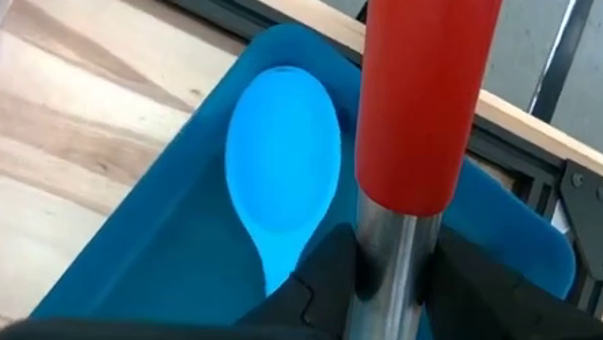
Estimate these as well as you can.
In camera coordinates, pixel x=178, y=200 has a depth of 238 mm.
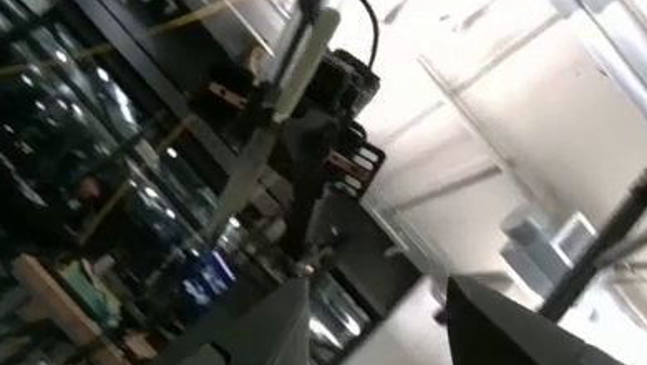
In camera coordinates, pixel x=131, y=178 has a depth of 4730 mm.
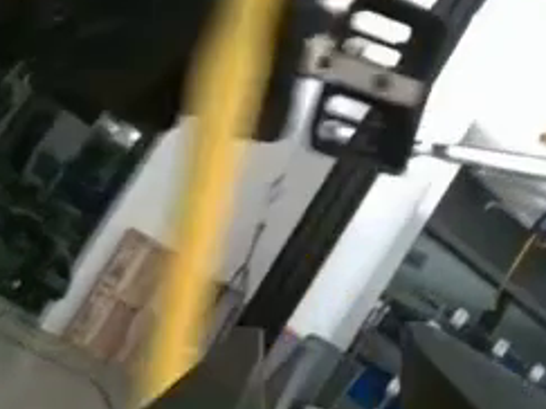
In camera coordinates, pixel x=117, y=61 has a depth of 195 mm.
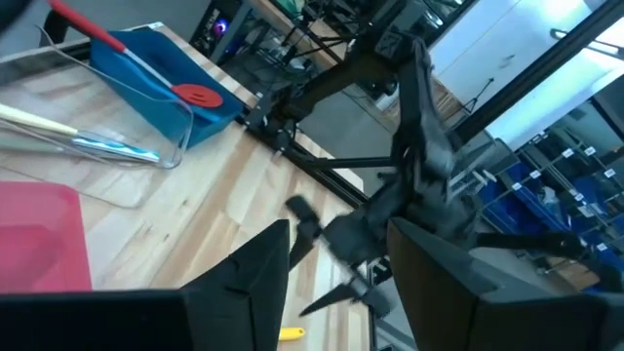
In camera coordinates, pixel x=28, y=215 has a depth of 348 mm.
